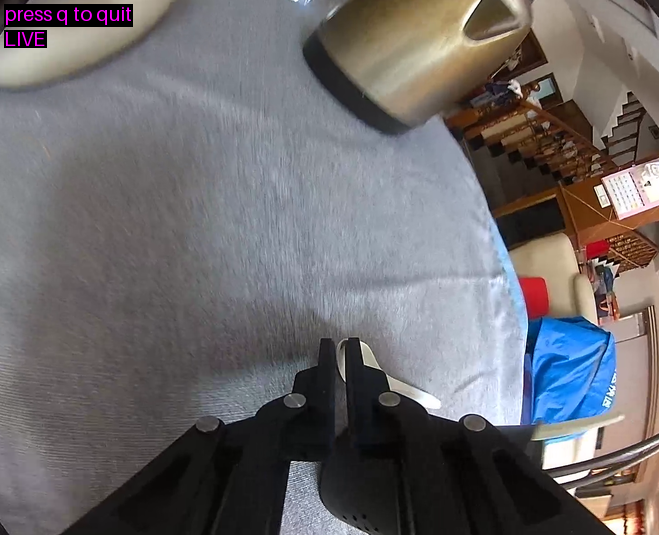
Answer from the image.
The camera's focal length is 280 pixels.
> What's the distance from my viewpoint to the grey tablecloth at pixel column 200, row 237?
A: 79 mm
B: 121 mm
B
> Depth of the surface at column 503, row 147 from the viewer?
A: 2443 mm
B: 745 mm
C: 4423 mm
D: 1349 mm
A
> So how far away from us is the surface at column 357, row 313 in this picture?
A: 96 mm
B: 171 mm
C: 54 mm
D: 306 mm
B
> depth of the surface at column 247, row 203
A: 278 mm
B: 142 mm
B
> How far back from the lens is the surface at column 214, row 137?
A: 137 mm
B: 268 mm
A
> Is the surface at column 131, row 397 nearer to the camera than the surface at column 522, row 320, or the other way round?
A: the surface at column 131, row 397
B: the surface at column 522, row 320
A
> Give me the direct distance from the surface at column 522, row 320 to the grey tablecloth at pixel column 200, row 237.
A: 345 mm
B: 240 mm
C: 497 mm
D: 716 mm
C
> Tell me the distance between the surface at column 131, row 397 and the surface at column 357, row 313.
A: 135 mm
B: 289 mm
A
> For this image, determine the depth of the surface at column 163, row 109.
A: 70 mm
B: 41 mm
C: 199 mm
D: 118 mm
D
